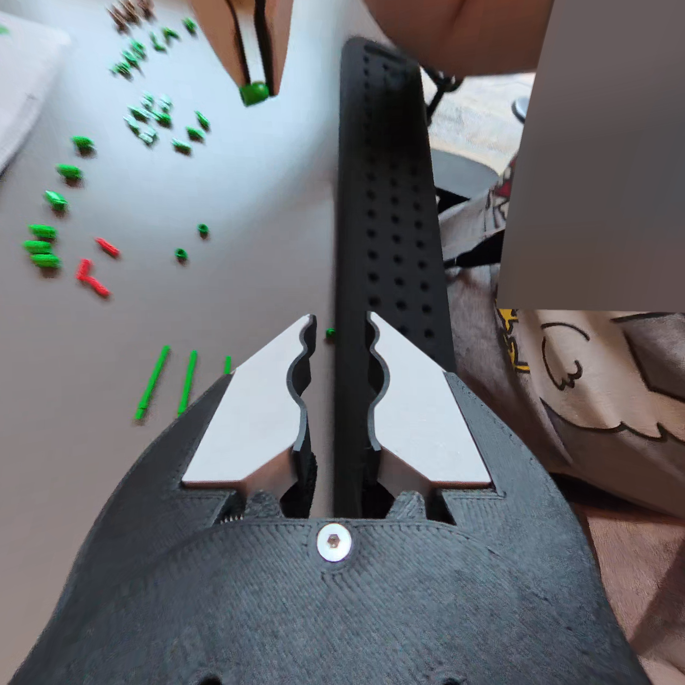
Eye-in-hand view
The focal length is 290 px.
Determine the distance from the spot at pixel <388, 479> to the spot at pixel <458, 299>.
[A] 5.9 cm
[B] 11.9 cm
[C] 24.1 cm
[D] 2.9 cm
[C] 24.1 cm
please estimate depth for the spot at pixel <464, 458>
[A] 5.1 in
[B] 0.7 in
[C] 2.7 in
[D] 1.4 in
[C] 2.7 in
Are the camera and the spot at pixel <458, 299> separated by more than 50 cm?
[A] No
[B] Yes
[A] No
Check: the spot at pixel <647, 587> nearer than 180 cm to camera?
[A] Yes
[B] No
[A] Yes
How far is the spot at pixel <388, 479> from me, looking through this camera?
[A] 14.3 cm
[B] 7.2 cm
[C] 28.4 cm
[B] 7.2 cm
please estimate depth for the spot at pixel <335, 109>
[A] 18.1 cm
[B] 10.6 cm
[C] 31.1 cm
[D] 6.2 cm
[C] 31.1 cm
